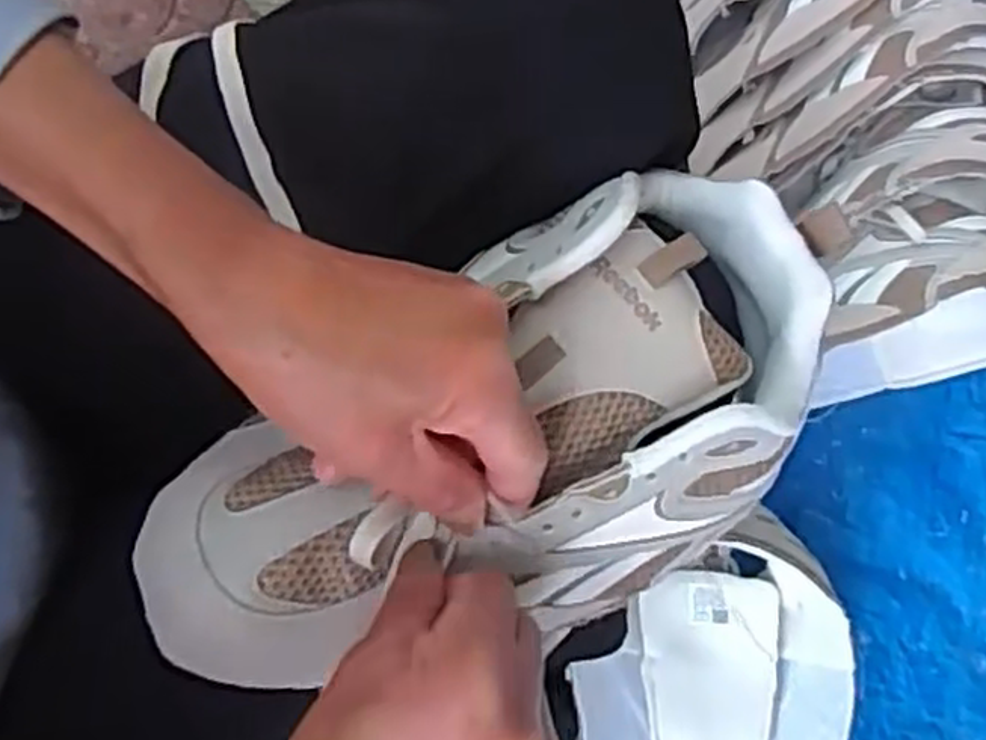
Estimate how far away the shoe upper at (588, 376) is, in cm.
34.6
